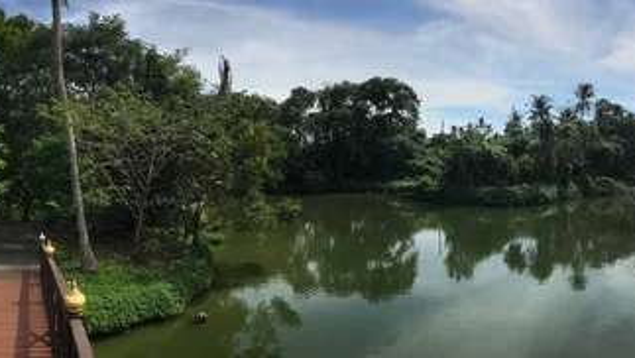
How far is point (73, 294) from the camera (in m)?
5.557
